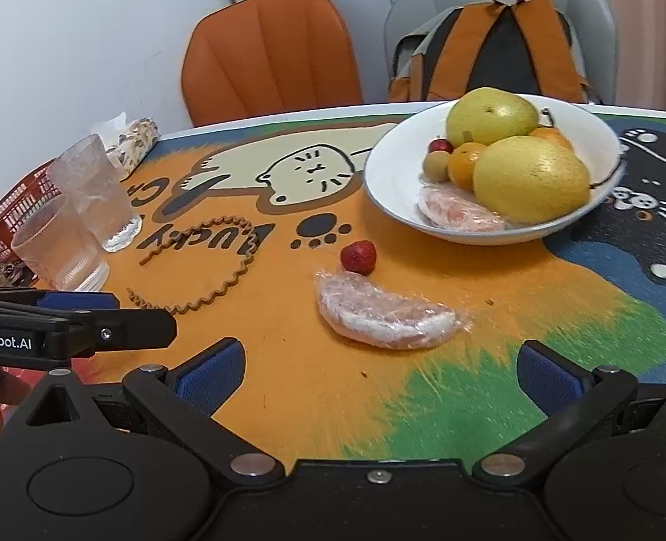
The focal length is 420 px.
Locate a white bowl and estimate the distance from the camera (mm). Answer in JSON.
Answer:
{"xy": [396, 172], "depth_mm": 349}

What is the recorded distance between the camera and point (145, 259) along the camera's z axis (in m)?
0.43

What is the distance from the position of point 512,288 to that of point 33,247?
0.43m

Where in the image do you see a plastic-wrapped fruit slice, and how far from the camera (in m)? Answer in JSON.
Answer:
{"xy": [387, 314], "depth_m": 0.250}

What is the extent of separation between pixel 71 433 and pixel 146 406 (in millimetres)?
19

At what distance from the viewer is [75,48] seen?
0.75m

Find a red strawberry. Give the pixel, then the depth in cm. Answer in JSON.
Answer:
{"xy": [359, 257], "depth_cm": 29.6}

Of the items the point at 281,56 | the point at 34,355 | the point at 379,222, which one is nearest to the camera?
the point at 34,355

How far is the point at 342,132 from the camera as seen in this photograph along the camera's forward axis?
494 mm

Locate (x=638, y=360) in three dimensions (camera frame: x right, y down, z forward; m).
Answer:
(0.168, 0.054, 0.189)

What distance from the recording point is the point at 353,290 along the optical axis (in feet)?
0.90

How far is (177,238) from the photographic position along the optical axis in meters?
0.43

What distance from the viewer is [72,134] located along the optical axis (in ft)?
2.62

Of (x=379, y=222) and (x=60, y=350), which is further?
(x=379, y=222)

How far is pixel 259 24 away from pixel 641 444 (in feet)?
3.98

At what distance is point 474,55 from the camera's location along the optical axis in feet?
2.04

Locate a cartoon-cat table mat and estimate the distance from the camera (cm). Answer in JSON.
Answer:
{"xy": [310, 377], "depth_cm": 26.2}

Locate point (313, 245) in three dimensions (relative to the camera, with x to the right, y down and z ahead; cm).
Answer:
(-1.6, -2.1, 35.4)

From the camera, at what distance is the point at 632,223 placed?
0.25 meters

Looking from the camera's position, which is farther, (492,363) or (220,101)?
(220,101)

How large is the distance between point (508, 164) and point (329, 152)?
25.0 centimetres
